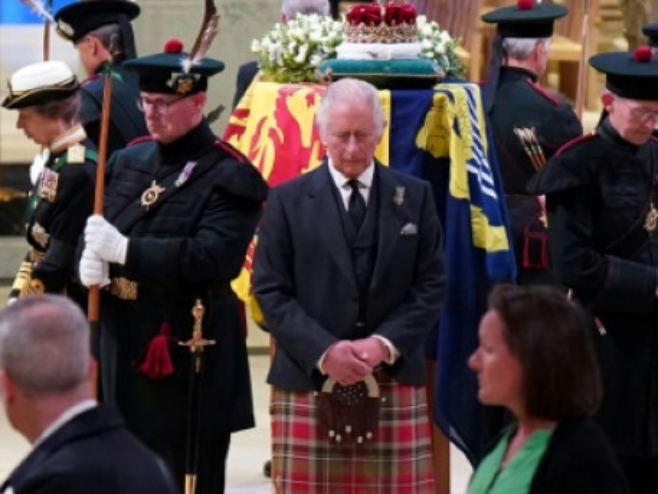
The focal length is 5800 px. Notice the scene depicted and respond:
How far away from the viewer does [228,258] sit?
16.6m

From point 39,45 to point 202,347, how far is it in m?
41.5

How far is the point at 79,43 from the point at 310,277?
3246 mm

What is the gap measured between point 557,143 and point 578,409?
10136 mm

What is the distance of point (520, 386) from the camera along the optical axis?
10871mm

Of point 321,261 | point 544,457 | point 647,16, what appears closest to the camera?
point 544,457

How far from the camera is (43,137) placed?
17.4 meters

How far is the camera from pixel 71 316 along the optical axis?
33.3 feet

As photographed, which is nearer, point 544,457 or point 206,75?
point 544,457

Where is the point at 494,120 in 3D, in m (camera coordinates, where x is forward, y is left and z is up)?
(21.07, -0.60, 0.46)

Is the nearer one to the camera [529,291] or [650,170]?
[529,291]

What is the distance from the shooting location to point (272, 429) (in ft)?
54.2

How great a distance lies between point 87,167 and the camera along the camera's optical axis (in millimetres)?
17244

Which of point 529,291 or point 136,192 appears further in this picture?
point 136,192

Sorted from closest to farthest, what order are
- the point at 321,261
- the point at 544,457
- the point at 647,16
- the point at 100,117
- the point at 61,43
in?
1. the point at 544,457
2. the point at 321,261
3. the point at 100,117
4. the point at 647,16
5. the point at 61,43

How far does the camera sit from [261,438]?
2449cm

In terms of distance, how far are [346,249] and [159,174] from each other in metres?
0.75

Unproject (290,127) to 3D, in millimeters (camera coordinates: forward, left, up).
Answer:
(18535, 124, 382)

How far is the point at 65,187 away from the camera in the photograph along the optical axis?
56.4ft

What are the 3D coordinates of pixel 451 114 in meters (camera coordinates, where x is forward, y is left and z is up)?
(17.76, -0.38, 0.41)

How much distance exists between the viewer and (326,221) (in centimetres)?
1631

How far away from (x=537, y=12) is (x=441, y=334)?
10.9 ft

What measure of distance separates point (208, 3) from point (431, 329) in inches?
70.3
